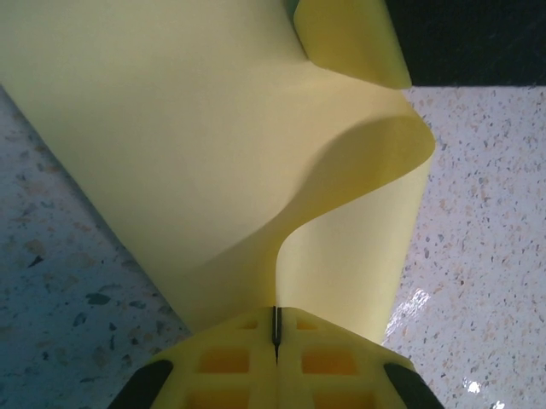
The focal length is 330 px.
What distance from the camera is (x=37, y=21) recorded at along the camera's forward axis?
0.069 meters

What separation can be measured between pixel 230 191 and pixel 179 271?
0.084 ft

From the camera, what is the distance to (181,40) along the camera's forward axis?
0.082 metres

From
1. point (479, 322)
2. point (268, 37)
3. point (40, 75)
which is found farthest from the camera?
point (479, 322)

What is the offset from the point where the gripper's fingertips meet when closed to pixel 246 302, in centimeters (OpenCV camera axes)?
(-0.9, -0.5, 0.4)

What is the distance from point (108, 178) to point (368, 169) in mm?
80

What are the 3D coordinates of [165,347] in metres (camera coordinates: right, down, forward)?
(-0.029, 0.038, 0.088)

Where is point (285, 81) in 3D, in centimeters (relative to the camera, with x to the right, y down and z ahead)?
(0.4, -3.5, 9.6)

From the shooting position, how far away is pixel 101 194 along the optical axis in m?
0.078

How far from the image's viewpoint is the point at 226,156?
0.091 m

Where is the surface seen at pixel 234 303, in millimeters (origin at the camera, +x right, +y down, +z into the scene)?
(-11, 29, 95)

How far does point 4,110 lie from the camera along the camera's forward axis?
0.069m

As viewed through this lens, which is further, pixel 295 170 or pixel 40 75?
pixel 295 170

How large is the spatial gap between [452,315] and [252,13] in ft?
0.458

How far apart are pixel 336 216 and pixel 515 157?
0.105m

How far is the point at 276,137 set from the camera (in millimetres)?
97

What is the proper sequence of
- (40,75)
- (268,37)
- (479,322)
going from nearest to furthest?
(40,75), (268,37), (479,322)

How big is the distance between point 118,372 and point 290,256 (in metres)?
0.055

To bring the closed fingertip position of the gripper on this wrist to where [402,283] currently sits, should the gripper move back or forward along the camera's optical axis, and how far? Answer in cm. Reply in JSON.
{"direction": "forward", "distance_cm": 3.3}

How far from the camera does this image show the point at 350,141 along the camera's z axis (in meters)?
0.109

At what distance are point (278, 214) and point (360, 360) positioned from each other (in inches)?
1.89

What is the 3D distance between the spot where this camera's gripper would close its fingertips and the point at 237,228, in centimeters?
3.0

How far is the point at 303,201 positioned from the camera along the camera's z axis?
0.104m

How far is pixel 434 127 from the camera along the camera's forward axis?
0.417 feet

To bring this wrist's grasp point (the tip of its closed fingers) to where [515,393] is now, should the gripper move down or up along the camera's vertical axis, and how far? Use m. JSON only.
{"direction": "down", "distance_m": 0.063}

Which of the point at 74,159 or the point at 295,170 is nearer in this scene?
the point at 74,159
